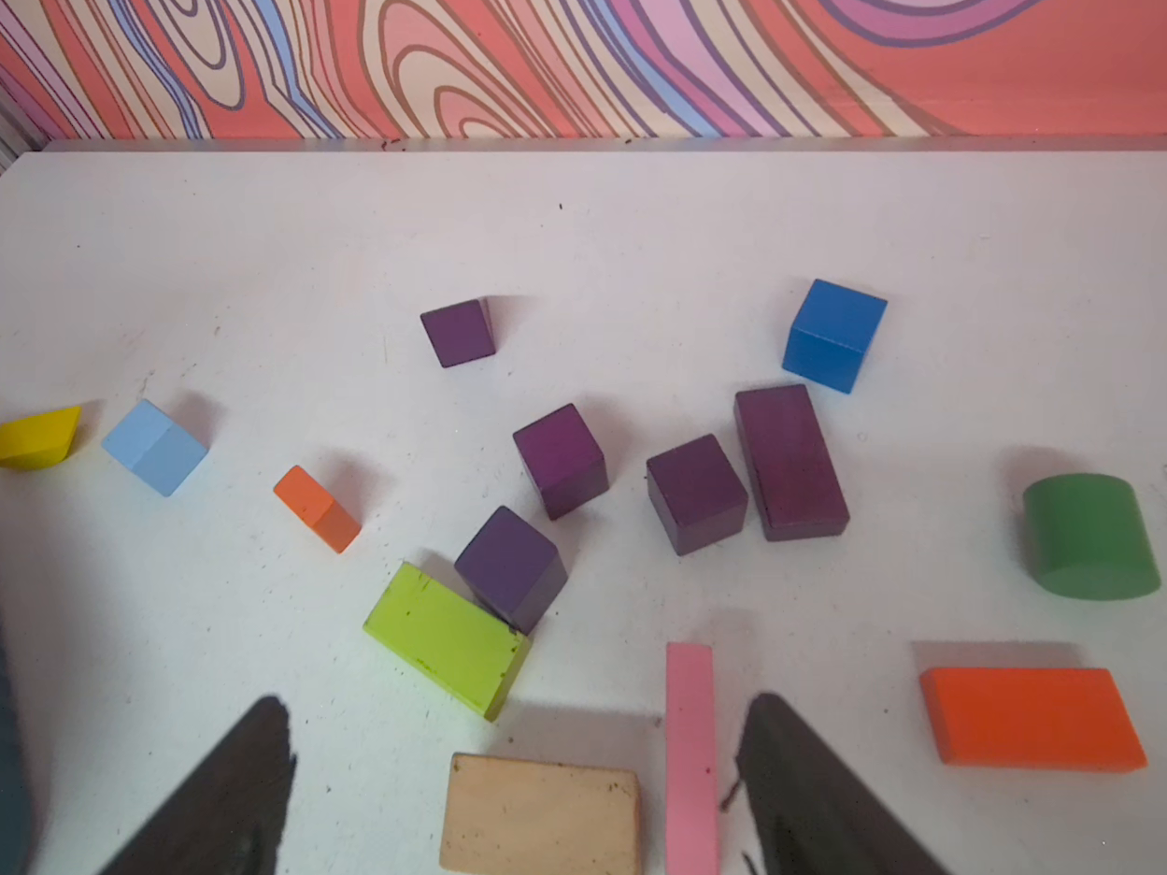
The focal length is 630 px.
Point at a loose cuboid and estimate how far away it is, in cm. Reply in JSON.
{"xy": [789, 463], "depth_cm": 25.4}
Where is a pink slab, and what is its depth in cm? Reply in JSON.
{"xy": [694, 761], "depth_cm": 19.5}
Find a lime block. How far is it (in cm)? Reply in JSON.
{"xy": [444, 636], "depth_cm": 24.6}
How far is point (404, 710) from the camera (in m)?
0.25
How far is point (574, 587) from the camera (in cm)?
26.2
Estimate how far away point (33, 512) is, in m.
0.34
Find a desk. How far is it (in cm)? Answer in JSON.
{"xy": [1007, 279], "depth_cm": 29.9}
